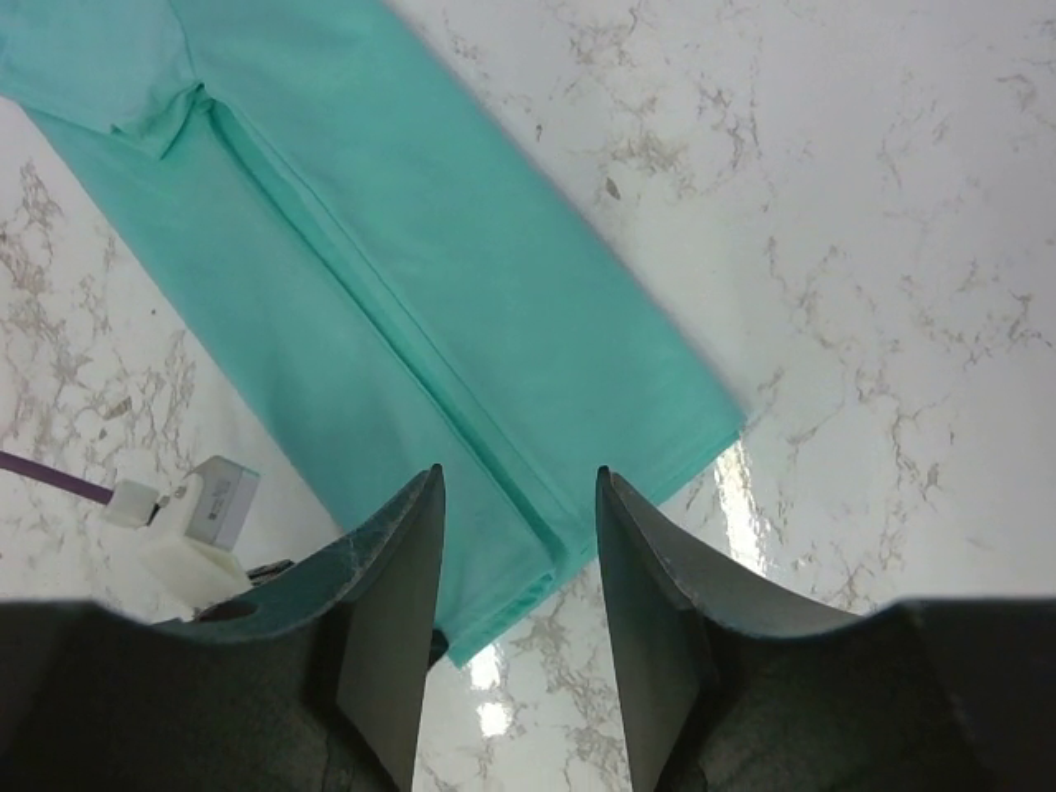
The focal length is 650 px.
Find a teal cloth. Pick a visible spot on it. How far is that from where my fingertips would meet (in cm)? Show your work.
Where the fingertips would meet: pixel (516, 487), depth ~ 14.9 cm
Teal cloth: pixel (405, 301), depth ~ 37.8 cm
Ahead = object depth - fingertip depth = 37.8 - 14.9 = 22.9 cm
Right of the fingertips ~ -6.8 cm
Down from the fingertips ~ -7.7 cm
Total distance = sqrt(ahead**2 + right**2 + down**2) = sqrt(22.9**2 + (-6.8)**2 + (-7.7)**2) = 25.1 cm
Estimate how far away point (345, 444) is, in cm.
39.3
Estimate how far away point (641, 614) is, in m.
0.09
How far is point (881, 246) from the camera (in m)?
0.33
